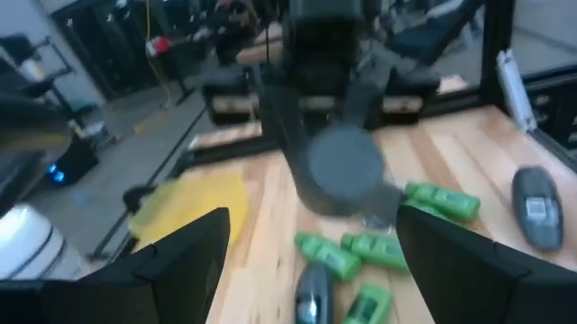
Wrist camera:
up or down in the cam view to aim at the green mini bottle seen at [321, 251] Down
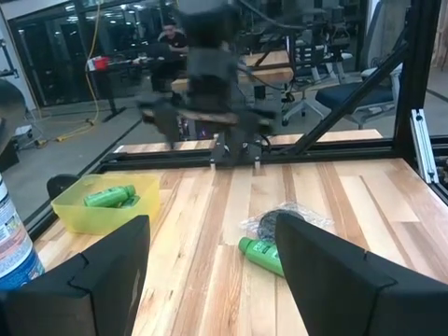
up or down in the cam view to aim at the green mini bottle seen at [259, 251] Down
